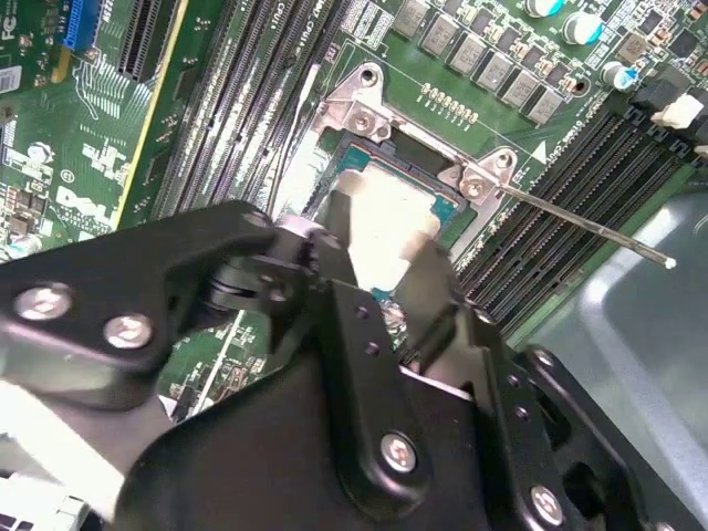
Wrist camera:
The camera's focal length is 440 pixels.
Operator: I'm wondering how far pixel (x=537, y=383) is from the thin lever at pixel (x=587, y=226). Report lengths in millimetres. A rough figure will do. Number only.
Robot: 44
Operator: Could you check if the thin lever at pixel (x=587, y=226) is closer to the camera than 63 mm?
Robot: No
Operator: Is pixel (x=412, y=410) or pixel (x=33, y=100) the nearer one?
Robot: pixel (x=412, y=410)
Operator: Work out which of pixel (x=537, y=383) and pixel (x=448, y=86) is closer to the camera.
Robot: pixel (x=537, y=383)
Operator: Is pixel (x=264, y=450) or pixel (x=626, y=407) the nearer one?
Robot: pixel (x=264, y=450)
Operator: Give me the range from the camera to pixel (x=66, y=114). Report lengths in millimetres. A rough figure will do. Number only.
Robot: 156
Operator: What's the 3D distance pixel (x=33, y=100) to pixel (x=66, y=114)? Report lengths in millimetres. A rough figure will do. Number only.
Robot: 11
